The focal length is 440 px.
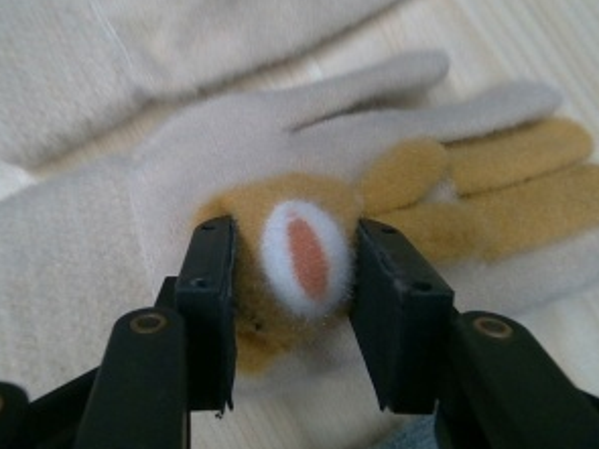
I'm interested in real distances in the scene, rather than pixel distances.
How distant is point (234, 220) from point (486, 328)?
0.047 m

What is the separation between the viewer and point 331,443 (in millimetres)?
139

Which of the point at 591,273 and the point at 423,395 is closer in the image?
the point at 423,395

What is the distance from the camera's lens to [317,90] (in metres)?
0.121

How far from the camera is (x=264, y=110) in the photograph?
4.42 inches

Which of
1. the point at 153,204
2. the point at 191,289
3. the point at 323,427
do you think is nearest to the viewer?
the point at 191,289

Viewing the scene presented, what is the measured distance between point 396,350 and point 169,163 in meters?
0.064

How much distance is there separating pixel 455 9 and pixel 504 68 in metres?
0.029

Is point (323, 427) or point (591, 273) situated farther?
point (323, 427)

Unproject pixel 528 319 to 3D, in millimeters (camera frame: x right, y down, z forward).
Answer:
(74, 31, 154)

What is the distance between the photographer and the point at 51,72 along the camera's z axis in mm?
134

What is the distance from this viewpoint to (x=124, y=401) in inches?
1.99

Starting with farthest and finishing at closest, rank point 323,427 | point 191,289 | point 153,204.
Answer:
point 323,427 → point 153,204 → point 191,289

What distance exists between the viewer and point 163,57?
0.467 ft

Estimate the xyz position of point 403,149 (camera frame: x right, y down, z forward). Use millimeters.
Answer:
(22, -17, 100)

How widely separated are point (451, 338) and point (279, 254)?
0.030 meters

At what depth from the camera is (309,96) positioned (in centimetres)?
11.8

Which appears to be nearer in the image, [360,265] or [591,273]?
[360,265]

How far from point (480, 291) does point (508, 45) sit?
0.359 ft

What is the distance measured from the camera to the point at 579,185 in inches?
4.34

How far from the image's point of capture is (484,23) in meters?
0.172

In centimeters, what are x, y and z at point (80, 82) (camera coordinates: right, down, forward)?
(-7.1, -4.6, 13.5)
